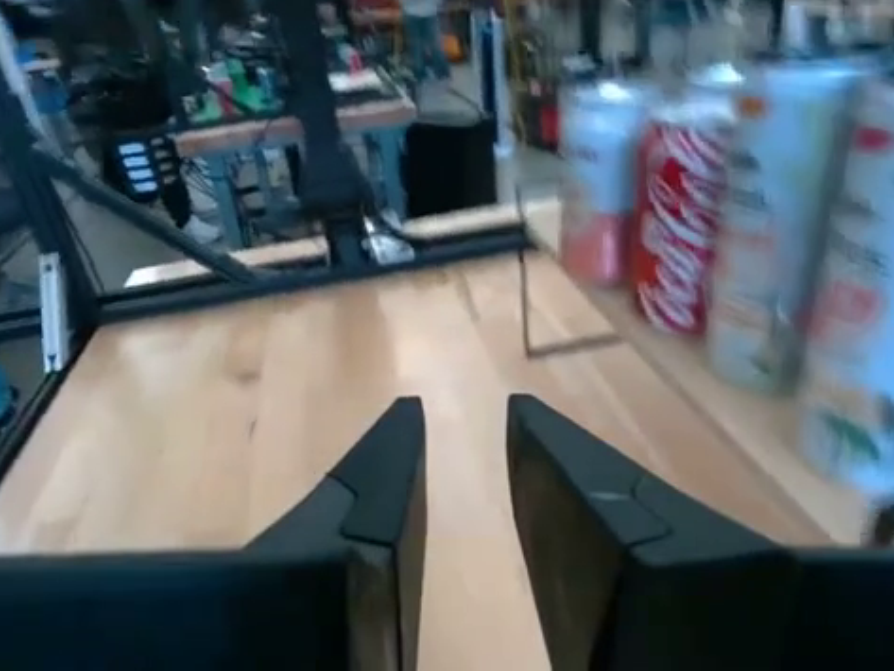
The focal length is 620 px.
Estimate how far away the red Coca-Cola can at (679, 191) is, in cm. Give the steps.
Real span ≈ 12.8 cm
Edge pixels: (662, 330), (691, 95)
Apparent span = √((691 - 662)² + (330 - 95)²) = 237 px
Depth = focal length × real span / apparent span = 620 × 12.8 / 237 = 33.5 cm
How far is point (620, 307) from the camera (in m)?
0.397
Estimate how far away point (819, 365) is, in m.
0.248
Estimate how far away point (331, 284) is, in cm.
83.8
